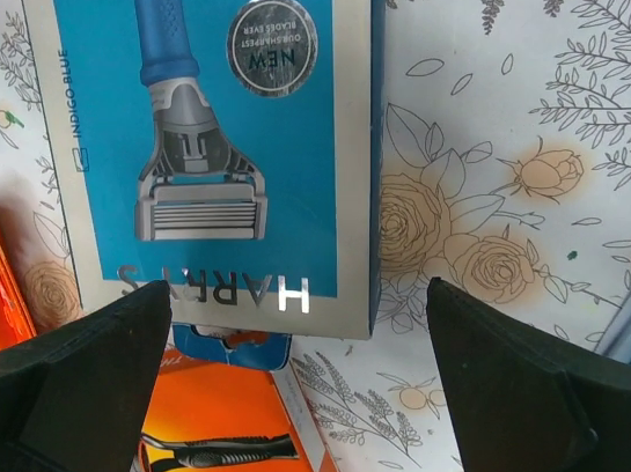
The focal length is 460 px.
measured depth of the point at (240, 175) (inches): 5.7
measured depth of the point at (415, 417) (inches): 7.8
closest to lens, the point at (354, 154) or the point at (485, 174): point at (354, 154)
